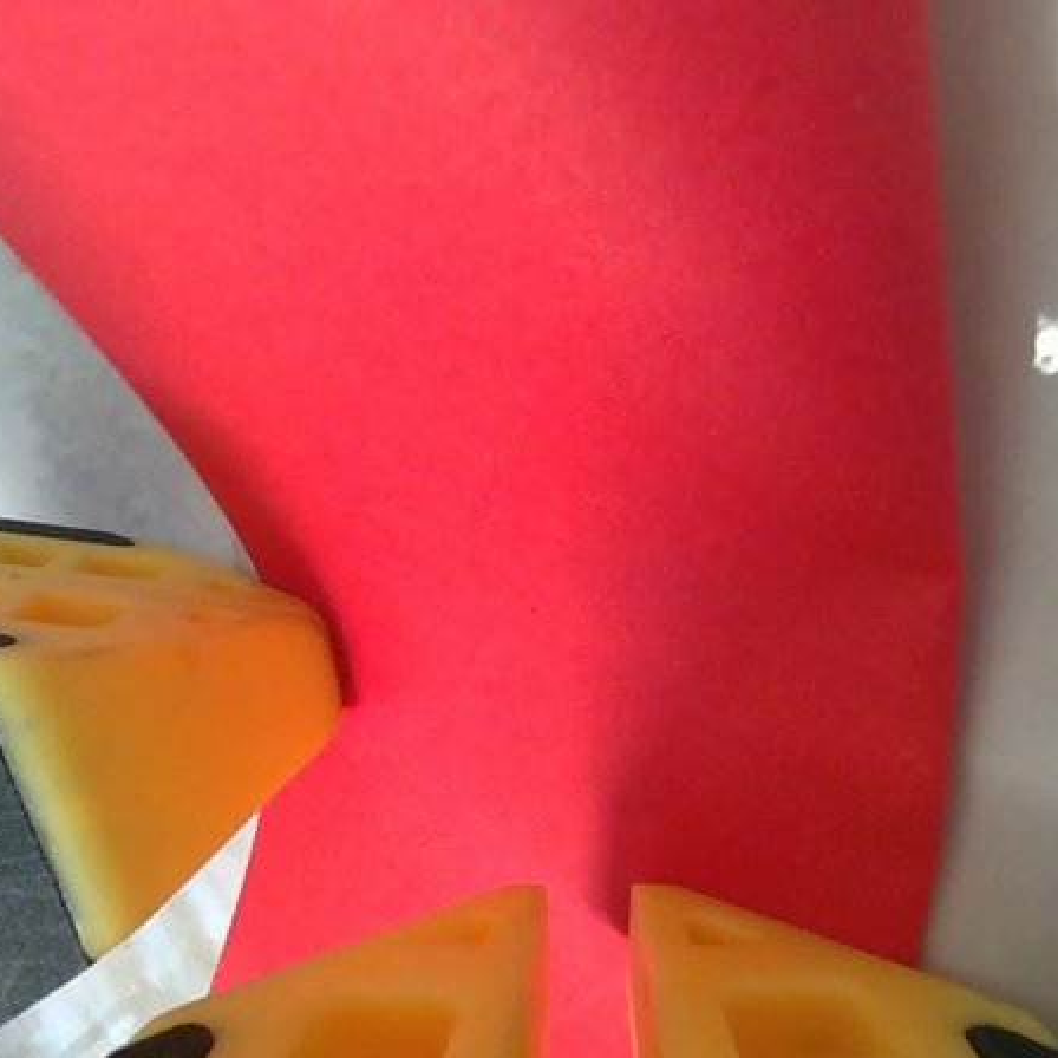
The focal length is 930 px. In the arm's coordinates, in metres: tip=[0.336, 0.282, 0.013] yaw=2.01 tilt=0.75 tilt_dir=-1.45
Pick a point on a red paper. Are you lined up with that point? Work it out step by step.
Red paper: pixel (527, 308)
Where the gripper would land if lowered vertically: (601, 923)
Gap right in the picture ≈ -0.005 m
Gap up in the picture ≈ 0.060 m
Picture right, in the arm's axes = (cos(yaw), sin(yaw)) = (cos(2.01), sin(2.01)) = (-0.425, 0.905)
Picture up, in the arm's axes = (-sin(yaw), cos(yaw)) = (-0.905, -0.425)
Move = gap right · picture right + gap up · picture up = -0.005 · (-0.425, 0.905) + 0.060 · (-0.905, -0.425) = (-0.052, -0.030) m
Target = tip + move = (0.336, 0.282) + (-0.052, -0.030) = (0.284, 0.252) m
Length of the move = √((-0.052)² + (-0.030)²) = 0.060 m
Lined up (within 0.02 m)? 0.060 ≥ 0.02, so no
